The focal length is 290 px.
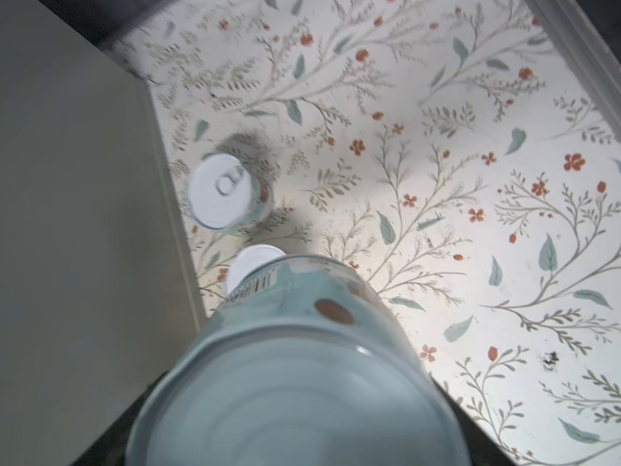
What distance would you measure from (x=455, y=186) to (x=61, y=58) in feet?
1.36

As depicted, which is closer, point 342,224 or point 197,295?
point 342,224

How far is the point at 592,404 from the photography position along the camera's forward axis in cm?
25.6

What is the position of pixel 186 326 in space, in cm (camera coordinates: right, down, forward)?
(-13.7, 9.5, 31.2)

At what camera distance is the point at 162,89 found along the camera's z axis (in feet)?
1.30

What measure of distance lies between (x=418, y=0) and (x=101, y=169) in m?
0.39

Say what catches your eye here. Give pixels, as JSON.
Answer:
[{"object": "blue can", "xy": [300, 396]}]

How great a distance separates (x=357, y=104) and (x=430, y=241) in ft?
0.54

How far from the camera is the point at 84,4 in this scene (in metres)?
0.41

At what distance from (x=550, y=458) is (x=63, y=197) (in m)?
0.45

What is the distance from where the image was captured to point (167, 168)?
37.6cm

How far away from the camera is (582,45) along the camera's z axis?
0.29 m

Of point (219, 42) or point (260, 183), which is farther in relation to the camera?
point (219, 42)

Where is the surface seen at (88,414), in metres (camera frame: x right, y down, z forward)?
(-0.150, 0.115, 0.189)

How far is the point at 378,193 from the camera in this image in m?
0.31

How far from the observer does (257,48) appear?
370mm

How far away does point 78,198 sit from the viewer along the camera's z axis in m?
0.24

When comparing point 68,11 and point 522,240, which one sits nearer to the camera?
point 522,240
